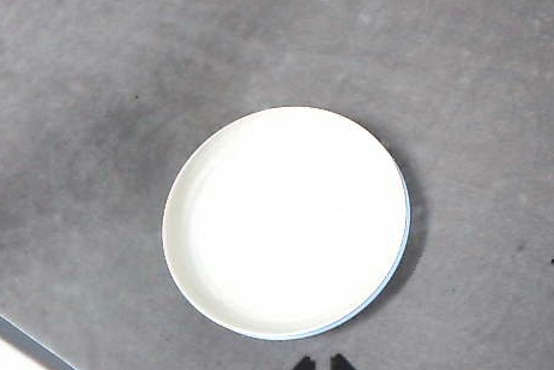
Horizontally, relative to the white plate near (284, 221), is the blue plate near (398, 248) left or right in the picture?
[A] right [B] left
A

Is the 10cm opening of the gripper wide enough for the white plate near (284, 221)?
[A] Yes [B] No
B

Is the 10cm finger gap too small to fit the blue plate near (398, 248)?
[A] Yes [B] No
A

